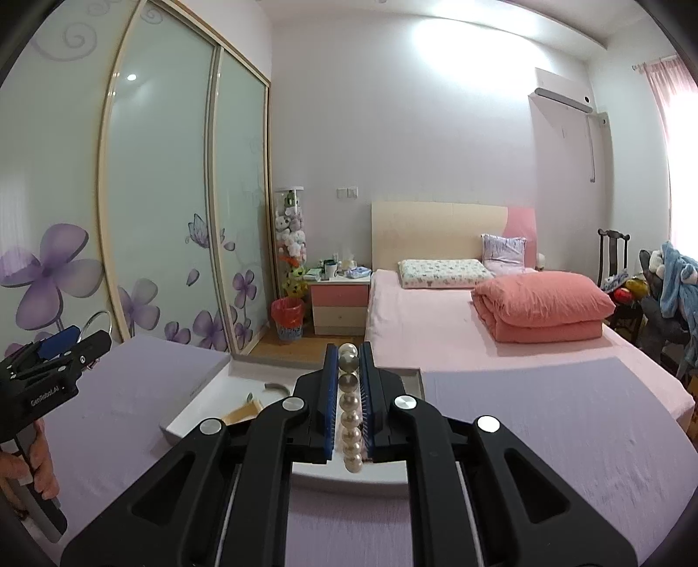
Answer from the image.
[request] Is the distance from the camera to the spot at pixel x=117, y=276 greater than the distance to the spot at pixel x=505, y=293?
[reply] no
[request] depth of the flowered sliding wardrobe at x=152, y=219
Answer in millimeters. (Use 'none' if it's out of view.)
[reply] 972
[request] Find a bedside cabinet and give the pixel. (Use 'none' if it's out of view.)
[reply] x=341, y=306
